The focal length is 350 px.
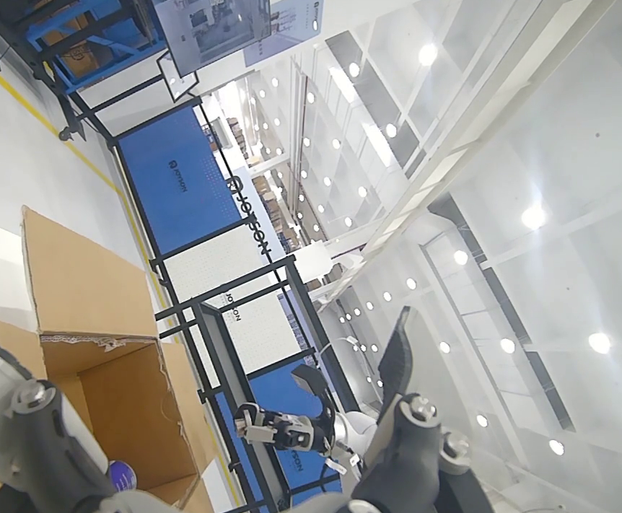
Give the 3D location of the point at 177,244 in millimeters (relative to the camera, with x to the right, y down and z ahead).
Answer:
(-1342, -132, 3363)

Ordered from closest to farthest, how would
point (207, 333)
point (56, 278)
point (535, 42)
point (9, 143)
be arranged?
point (56, 278) → point (207, 333) → point (9, 143) → point (535, 42)

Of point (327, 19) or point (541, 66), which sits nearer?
point (327, 19)

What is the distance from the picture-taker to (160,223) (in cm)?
340.2

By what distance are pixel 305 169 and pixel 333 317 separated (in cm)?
260.3

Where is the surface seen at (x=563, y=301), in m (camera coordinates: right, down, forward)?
(3.171, 0.586, 4.917)

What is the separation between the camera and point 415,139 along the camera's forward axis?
5.415 meters

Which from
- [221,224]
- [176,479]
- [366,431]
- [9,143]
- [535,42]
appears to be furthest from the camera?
[535,42]

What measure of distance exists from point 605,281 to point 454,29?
11.728 feet

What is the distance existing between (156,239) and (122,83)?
1.529 meters

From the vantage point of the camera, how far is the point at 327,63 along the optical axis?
497.0cm

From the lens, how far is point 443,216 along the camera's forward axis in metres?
6.129

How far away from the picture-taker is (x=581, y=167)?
4.891m

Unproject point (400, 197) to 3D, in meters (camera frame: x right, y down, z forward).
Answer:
(1.333, -0.890, 5.800)

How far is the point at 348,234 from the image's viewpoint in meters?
6.072

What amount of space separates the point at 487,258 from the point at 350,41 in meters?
3.445

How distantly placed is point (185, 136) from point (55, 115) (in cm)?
139.0

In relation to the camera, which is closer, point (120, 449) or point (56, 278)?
point (56, 278)

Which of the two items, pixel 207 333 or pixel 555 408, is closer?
pixel 207 333

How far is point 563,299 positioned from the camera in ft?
16.120

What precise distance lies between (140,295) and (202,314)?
1.904 ft

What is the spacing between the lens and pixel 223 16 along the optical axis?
8.213 ft

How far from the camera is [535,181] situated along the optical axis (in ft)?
16.055
